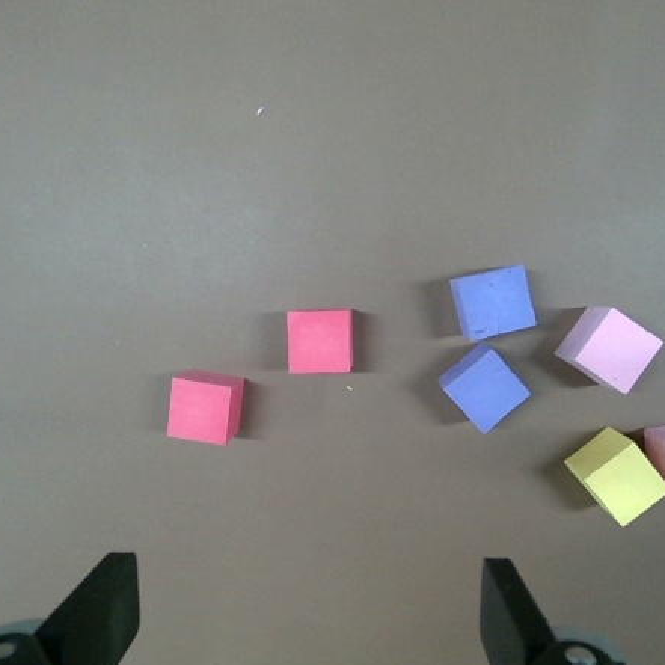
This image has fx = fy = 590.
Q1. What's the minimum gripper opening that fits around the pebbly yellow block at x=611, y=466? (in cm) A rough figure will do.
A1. 8 cm

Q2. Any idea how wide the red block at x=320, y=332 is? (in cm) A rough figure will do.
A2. 6 cm

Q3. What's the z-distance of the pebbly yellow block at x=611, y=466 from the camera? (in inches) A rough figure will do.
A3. 22 in

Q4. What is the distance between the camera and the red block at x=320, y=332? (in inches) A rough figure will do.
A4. 22 in

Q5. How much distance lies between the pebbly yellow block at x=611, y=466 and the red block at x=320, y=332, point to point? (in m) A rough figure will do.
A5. 0.31 m

